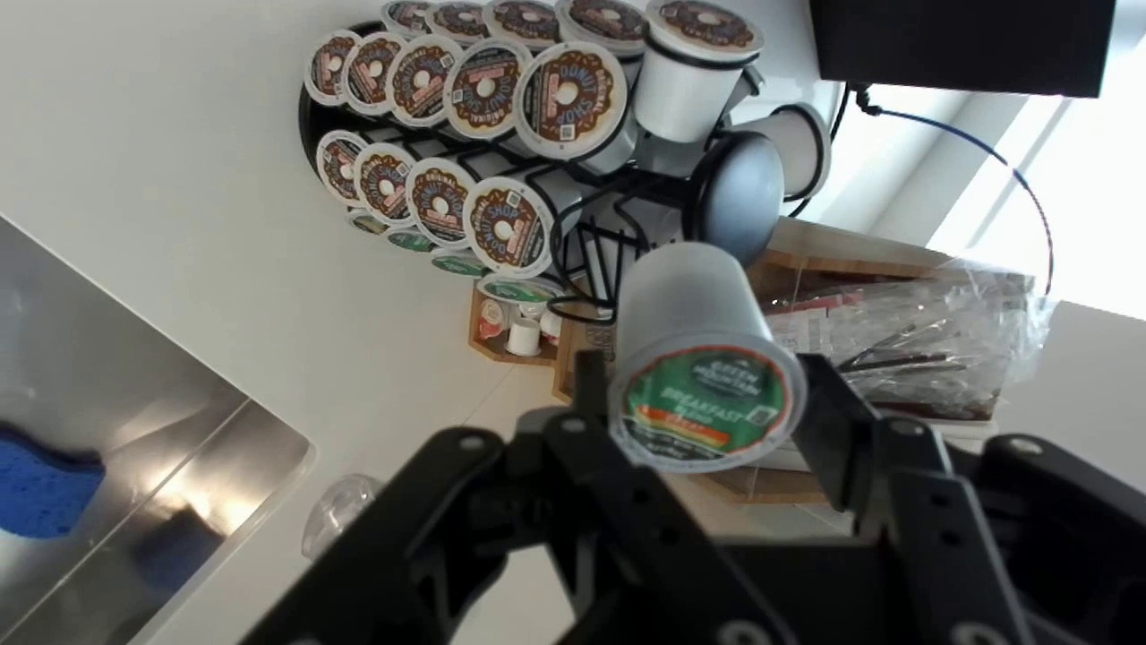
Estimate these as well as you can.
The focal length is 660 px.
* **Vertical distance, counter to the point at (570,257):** 25.2 cm
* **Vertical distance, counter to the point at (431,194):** 19.8 cm
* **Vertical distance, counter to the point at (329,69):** 5.4 cm
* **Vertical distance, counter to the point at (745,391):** 43.3 cm
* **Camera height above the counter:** 50.1 cm
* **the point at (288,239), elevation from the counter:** 0.0 cm
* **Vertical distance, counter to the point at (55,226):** 0.0 cm
